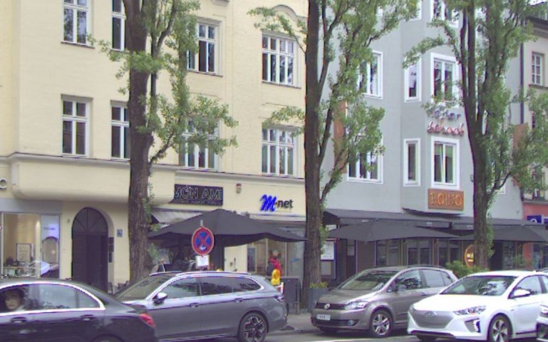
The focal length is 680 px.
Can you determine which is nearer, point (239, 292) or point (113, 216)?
point (239, 292)

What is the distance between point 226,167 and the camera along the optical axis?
27581 millimetres

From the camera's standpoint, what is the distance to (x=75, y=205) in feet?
76.9

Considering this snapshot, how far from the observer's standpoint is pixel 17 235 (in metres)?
25.9

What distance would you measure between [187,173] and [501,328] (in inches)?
580

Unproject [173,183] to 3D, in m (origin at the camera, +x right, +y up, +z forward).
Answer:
(-3.82, -0.43, 26.10)

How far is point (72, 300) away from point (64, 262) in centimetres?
1386

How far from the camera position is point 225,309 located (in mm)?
13364

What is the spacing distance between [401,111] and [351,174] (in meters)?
4.24

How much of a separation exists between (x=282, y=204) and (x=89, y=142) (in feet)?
30.9

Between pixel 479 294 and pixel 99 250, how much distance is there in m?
15.1

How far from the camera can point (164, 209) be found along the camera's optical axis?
25414mm

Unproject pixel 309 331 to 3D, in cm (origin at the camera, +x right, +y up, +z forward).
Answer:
(77, -344, 1550)

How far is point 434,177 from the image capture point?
3449 centimetres

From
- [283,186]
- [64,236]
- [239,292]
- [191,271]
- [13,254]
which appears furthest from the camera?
[283,186]

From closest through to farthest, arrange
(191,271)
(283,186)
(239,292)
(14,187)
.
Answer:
(239,292) < (191,271) < (14,187) < (283,186)

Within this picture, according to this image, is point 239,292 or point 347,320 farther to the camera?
point 347,320

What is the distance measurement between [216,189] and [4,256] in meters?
8.72

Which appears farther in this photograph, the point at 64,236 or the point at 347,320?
the point at 64,236

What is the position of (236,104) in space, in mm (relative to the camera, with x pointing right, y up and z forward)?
(-1596, 2594, 28432)

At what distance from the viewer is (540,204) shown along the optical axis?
40952 mm

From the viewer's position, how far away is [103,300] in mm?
9507

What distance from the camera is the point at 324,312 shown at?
16.0 m
